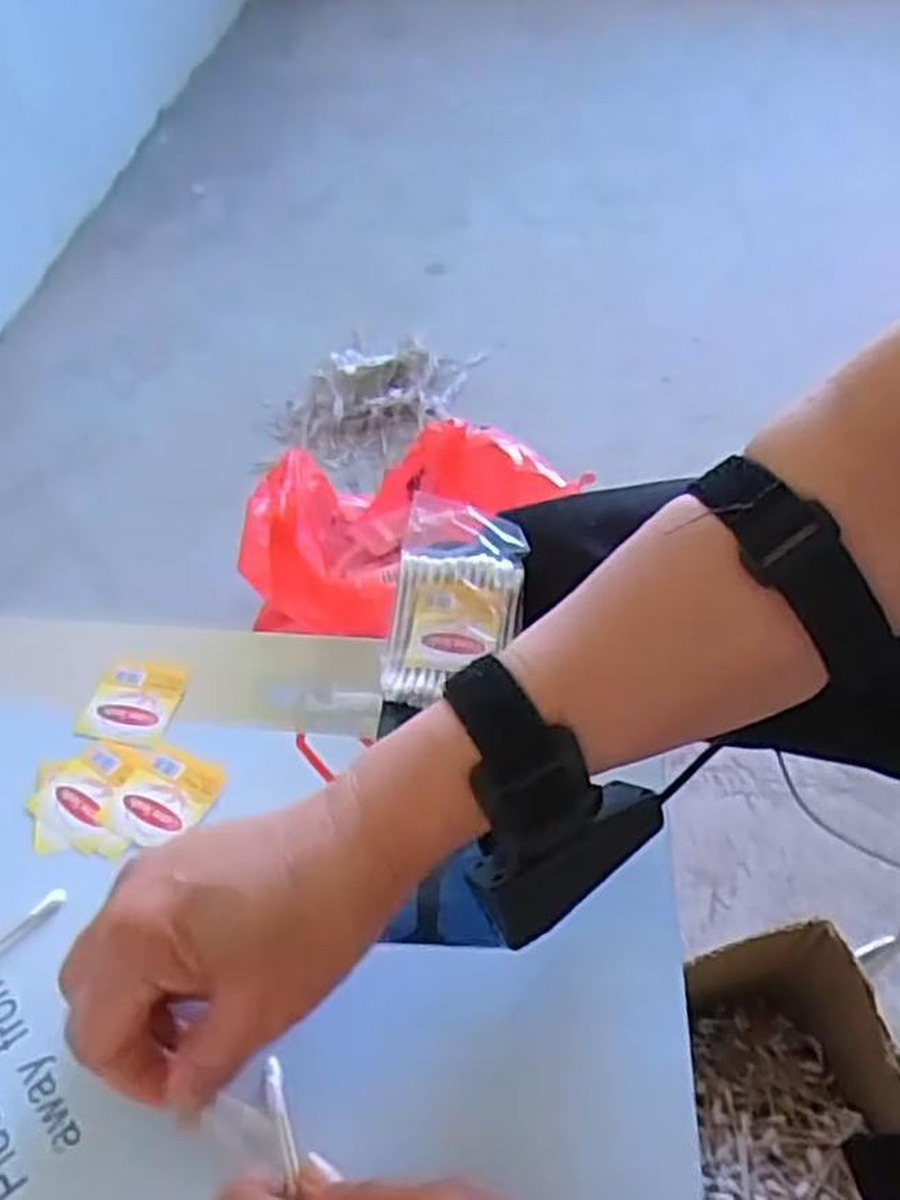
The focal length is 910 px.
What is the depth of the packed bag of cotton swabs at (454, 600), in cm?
43.4
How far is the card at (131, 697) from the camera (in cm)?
41.7
